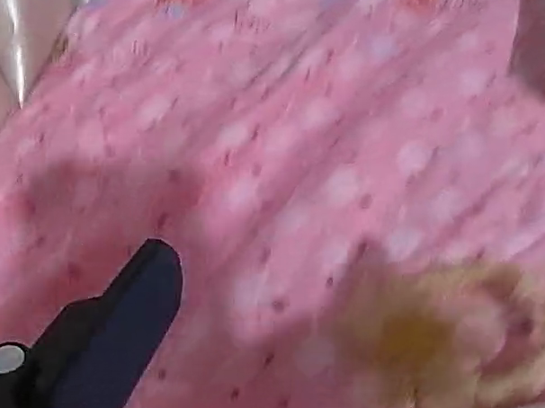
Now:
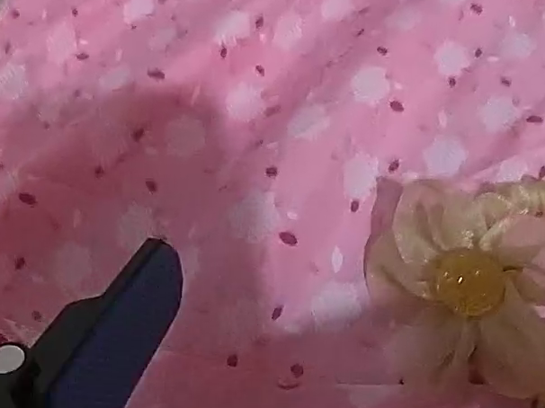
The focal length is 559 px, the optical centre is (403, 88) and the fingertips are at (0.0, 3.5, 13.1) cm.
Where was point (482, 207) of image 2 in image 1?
[427, 282]
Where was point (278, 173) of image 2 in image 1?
[270, 257]
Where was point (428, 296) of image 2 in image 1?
[381, 349]
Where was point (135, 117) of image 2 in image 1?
[156, 207]
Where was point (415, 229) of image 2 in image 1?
[375, 299]
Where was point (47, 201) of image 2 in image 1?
[89, 275]
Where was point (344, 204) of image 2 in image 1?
[321, 280]
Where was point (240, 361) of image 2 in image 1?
[240, 395]
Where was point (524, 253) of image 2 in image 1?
[457, 318]
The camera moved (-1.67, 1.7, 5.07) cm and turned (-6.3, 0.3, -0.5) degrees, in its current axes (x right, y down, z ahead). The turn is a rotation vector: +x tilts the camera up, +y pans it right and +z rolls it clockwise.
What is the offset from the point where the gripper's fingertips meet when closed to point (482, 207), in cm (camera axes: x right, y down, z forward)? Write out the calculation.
In image 1: (427, 282)
Lens distortion: small
With the camera's turn undone = (427, 282) rotated by (6.3, -0.3, 0.5) degrees = (422, 216)
Parallax in x = 422 - 482 = -60 px
Pixels from centre = 422 - 403 = 19 px
Depth = (focal length · move right - pixels from centre · move ahead) / parallax = (559 · (-1.67) - 19 · 5.07) / (-60) = (-933.53 - 96.33) / (-60) = -1029.86 / (-60) = 17.2 cm
Right of the camera = (x - centre x) · depth / focal length = (482 - 403) · 17.2 / 559 = 2.4 cm
Down from the camera = (y - centre y) · depth / focal length = (207 - 88) · 17.2 / 559 = 3.7 cm
From the fingertips = (right, down, depth) - fingertips = (2.4, 3.7, 17.2) - (0.0, 3.5, 13.1) = (2.4, 0.2, 4.1) cm
If I closed now, would that point be between the fingertips? no
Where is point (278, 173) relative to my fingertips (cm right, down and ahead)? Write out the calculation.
In image 1: (270, 257)
Lens distortion: too large to triangulate
Depth ≈ 17.4 cm
Right of the camera = (x - centre x) · depth / focal length = (278 - 403) · 17.4 / 559 = -3.9 cm
Down from the camera = (y - centre y) · depth / focal length = (173 - 88) · 17.4 / 559 = 2.6 cm
From the fingertips = (right, down, depth) - fingertips = (-3.9, 2.6, 17.4) - (0.0, 3.5, 13.1) = (-3.9, -0.9, 4.3) cm
If I closed now, would that point be between the fingertips? no
